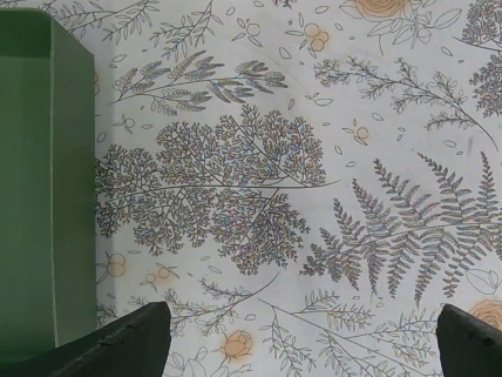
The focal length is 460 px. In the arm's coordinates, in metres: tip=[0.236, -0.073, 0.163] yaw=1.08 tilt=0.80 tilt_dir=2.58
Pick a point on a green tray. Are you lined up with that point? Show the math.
Green tray: pixel (12, 78)
Spot straight below the gripper: (285, 267)
Gap right in the image ≈ -0.170 m
Gap up in the image ≈ 0.116 m
Image right, in the arm's axes = (cos(yaw), sin(yaw)) = (cos(1.08), sin(1.08)) = (0.471, 0.882)
Image up, in the arm's axes = (-sin(yaw), cos(yaw)) = (-0.882, 0.471)
Move = gap right · image right + gap up · image up = -0.170 · (0.471, 0.882) + 0.116 · (-0.882, 0.471) = (-0.182, -0.095) m
Goal = tip + move = (0.236, -0.073) + (-0.182, -0.095) = (0.054, -0.168) m
Length of the move = √((-0.182)² + (-0.095)²) = 0.205 m
Lined up (within 0.02 m)? 0.205 ≥ 0.02, so no
